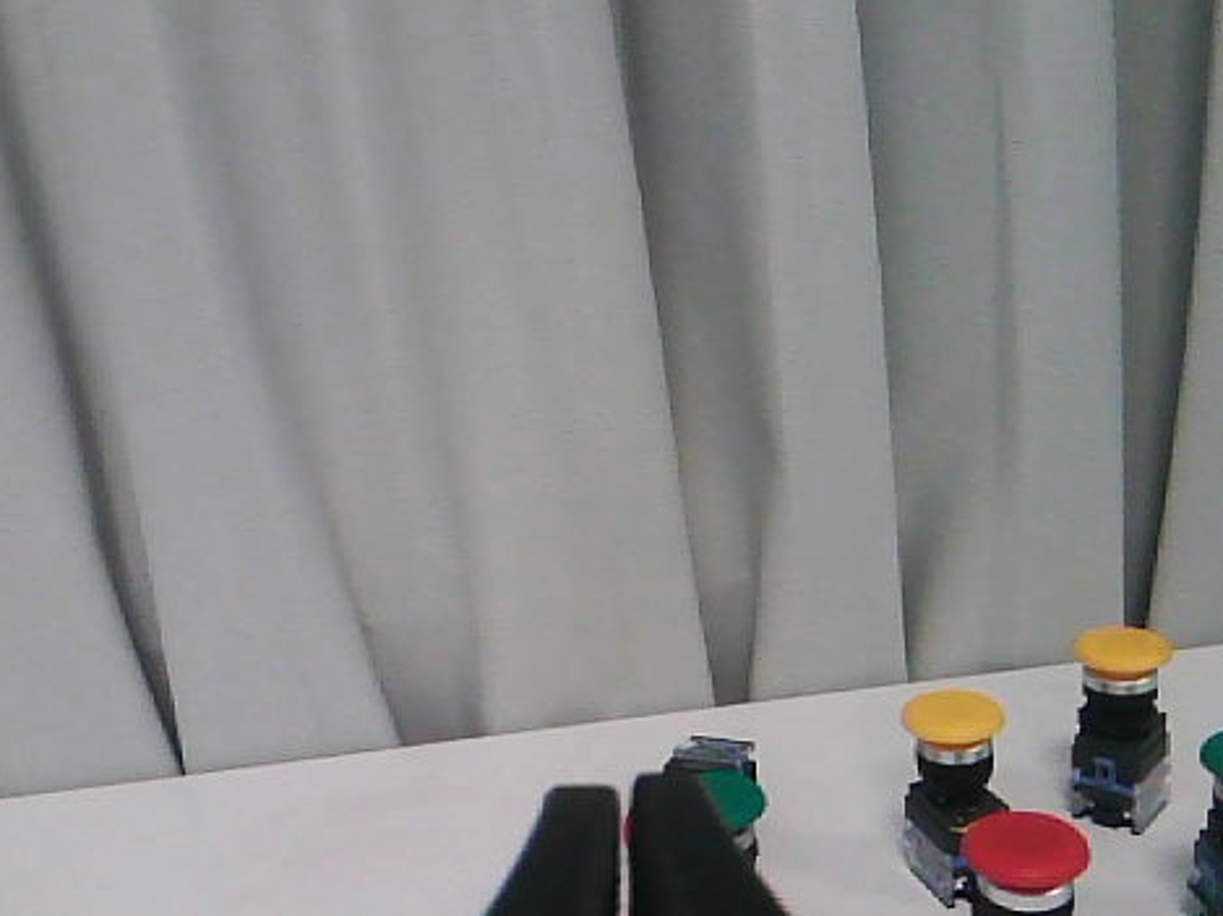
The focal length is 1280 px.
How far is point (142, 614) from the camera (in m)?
0.658
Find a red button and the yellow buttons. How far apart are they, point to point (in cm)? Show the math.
Red button: at (1023, 857), depth ~ 39.8 cm
Yellow buttons: at (950, 718), depth ~ 48.6 cm
Gap across the image ~ 3.1 cm
Depth gap = 48.6 - 39.8 = 8.8 cm
Distance = sqrt(gap across the image**2 + depth gap**2) = sqrt(3.1**2 + 8.8**2) = 9.3 cm
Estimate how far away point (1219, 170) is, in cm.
59.0
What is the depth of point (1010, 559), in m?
0.667
